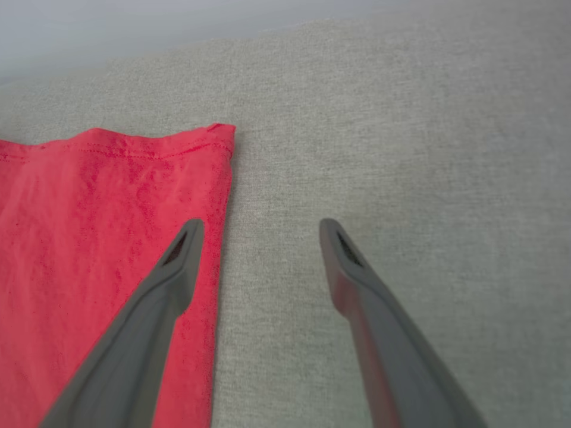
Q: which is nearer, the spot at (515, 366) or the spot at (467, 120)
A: the spot at (515, 366)
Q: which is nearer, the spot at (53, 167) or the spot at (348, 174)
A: the spot at (348, 174)
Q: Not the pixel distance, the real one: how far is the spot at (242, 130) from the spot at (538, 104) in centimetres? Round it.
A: about 17 cm
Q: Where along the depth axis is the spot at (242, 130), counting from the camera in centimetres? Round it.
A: about 19 cm
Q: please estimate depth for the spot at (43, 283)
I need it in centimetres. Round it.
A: about 18 cm
